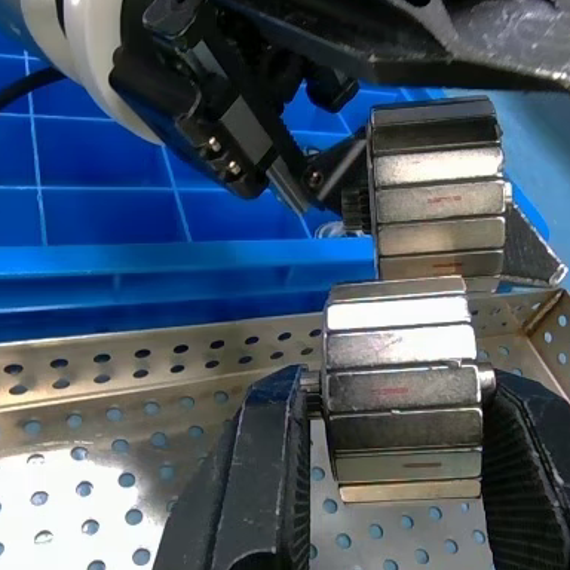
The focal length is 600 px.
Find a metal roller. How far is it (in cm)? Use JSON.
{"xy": [400, 400], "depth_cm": 8.2}
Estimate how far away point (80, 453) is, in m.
0.221
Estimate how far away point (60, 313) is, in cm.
22.0
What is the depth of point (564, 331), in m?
0.320
